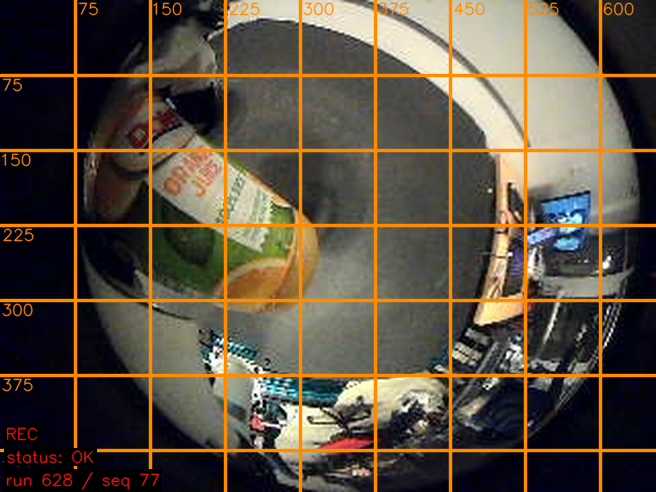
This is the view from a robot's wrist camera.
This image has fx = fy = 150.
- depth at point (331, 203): 26 centimeters
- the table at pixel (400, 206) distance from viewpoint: 29 centimeters
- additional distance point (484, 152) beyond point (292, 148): 16 centimeters
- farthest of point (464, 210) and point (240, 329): Point (464, 210)
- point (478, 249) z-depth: 33 centimeters
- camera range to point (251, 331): 18 centimeters
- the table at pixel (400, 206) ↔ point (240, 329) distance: 36 centimeters
